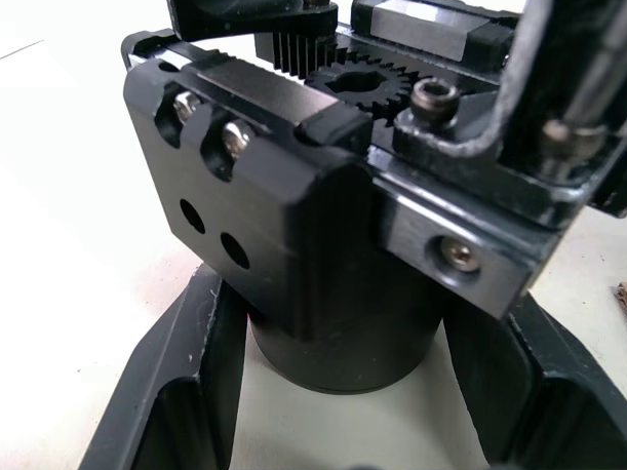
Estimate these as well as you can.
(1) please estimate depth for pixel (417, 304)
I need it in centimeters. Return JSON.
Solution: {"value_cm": 7.0}
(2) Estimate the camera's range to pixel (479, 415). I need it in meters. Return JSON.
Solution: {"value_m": 0.071}
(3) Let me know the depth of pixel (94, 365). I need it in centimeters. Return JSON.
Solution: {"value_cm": 9.0}
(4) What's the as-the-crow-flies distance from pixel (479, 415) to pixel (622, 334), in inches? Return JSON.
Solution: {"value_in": 2.0}
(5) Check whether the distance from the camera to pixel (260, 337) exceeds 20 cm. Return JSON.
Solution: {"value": false}
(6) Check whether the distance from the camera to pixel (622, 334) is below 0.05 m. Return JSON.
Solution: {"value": false}
